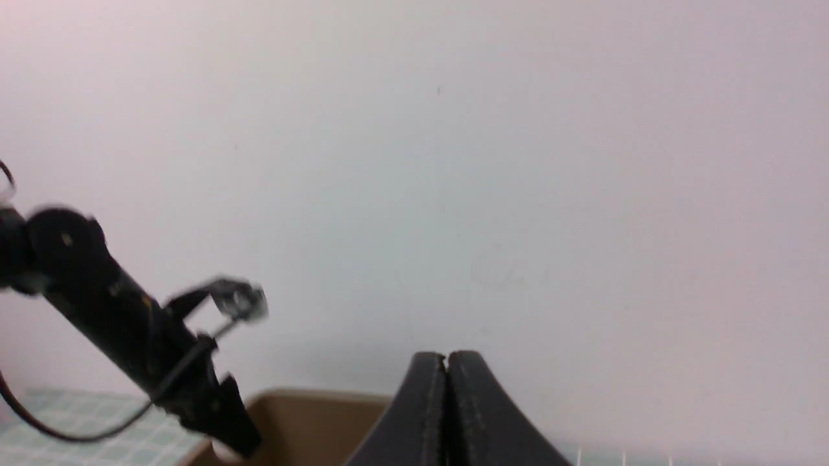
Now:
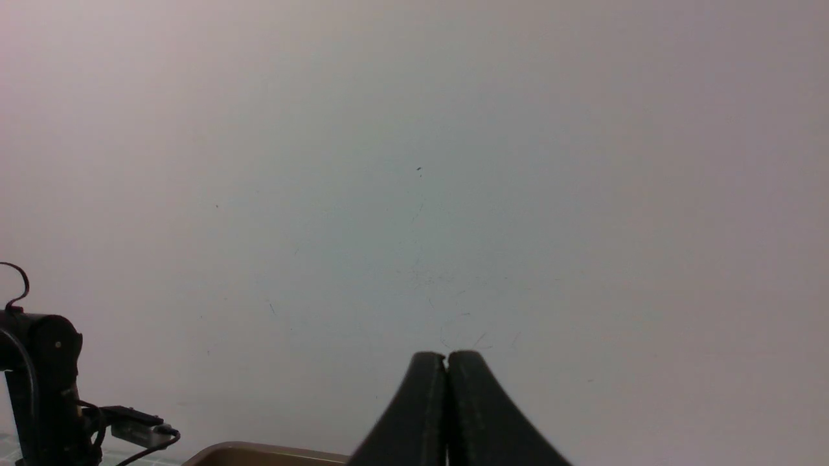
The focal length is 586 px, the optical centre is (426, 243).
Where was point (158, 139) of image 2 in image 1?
[168, 69]
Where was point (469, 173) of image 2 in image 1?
[495, 85]
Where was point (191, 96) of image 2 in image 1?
[196, 20]
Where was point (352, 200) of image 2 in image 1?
[373, 122]
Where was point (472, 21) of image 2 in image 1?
out of view
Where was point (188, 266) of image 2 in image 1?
[215, 199]
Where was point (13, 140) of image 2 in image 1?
[24, 81]
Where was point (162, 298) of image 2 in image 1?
[193, 232]
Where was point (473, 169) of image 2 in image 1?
[499, 80]
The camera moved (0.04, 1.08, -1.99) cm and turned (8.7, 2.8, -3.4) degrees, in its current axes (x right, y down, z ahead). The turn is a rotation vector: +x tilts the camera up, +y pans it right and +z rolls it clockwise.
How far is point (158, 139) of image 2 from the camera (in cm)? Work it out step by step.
In image 1: (168, 69)
Lens distortion: small
Without the rotation = (168, 69) rotated by (-8.7, -2.8, 3.4) degrees = (151, 144)
Shift in x = 151 − 158 = -7 px, too small to triangulate
Depth ≈ 72.7 cm
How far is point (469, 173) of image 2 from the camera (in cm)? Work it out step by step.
In image 1: (495, 85)
Lens distortion: small
Without the rotation = (495, 85) rotated by (-8.7, -2.8, 3.4) degrees = (471, 181)
Shift in y = 181 − 173 = 8 px, too small to triangulate
Depth ≈ 62.4 cm
